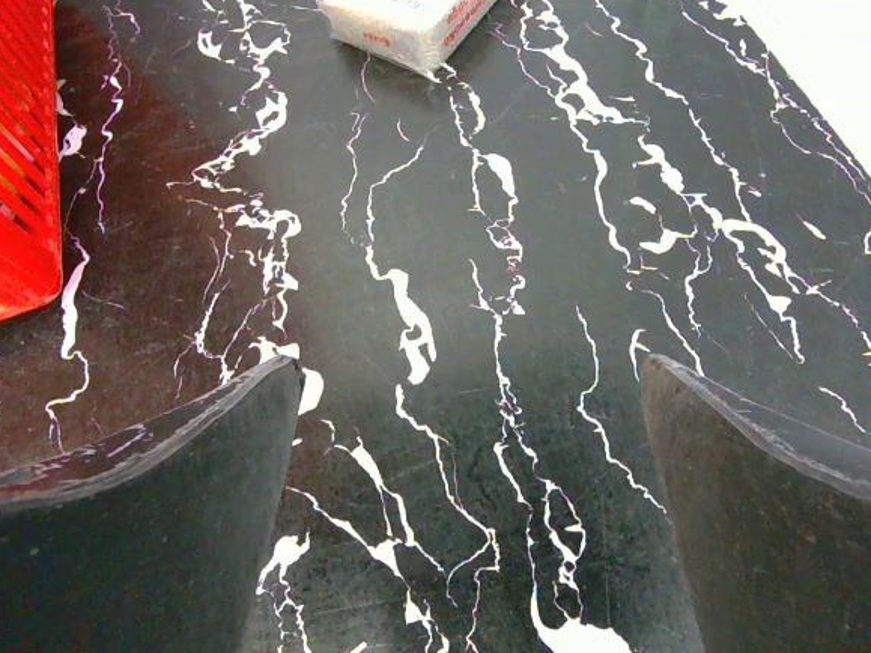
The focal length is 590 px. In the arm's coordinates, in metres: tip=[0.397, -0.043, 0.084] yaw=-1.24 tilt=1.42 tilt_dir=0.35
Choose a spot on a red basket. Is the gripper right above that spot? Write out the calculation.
Red basket: at (26, 217)
Where the gripper would land: (493, 456)
Offset right in the image ~ -0.185 m
Offset up in the image ~ 0.091 m
Image right, in the arm's axes = (cos(yaw), sin(yaw)) = (cos(-1.24), sin(-1.24)) = (0.325, -0.946)
Image up, in the arm's axes = (-sin(yaw), cos(yaw)) = (0.946, 0.325)
Move = offset right * image right + offset up * image up = -0.185 * (0.325, -0.946) + 0.091 * (0.946, 0.325) = (0.026, 0.205) m
Goal = tip + move = (0.397, -0.043) + (0.026, 0.205) = (0.423, 0.162) m
Length of the move = sqrt(0.026**2 + 0.205**2) = 0.207 m
Lined up (within 0.02 m)? 0.207 >= 0.02, so no
